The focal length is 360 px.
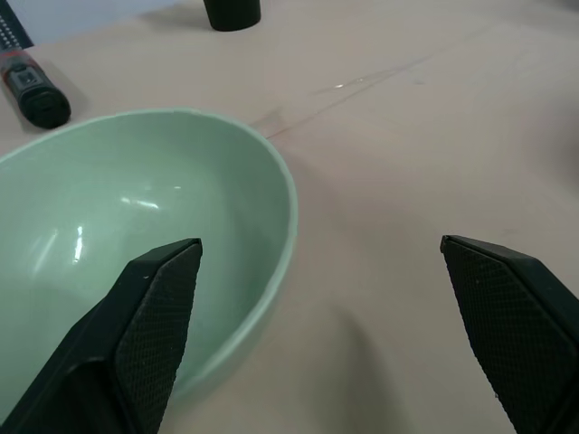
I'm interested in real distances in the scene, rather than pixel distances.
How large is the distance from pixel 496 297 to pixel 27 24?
30.56 inches

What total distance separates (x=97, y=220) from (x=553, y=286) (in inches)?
7.57

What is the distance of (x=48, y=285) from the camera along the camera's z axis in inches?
6.64

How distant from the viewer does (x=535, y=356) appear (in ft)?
0.211

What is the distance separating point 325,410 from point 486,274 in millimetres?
74

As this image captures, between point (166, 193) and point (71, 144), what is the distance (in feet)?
0.167

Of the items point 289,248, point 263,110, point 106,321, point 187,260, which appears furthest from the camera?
point 263,110

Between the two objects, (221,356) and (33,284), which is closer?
(221,356)

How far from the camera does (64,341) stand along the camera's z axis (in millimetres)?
59

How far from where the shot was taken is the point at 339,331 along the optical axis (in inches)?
5.54

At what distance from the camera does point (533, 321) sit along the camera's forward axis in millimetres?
65

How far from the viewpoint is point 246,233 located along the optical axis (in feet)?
0.540

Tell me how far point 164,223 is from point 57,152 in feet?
0.204

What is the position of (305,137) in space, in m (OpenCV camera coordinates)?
(0.011, -0.056, 0.247)

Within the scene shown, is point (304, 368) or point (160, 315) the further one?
point (304, 368)

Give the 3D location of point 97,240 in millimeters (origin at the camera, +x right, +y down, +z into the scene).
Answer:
(-100, 11, 183)

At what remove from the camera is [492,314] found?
0.255 feet

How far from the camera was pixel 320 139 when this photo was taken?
243 mm

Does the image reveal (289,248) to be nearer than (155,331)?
No

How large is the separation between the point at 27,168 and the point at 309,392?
0.165 meters

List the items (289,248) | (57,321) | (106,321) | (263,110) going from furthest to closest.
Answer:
(263,110) > (57,321) > (289,248) > (106,321)

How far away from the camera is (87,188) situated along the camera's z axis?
184 mm

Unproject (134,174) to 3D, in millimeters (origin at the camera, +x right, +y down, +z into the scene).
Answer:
(-82, -24, 188)
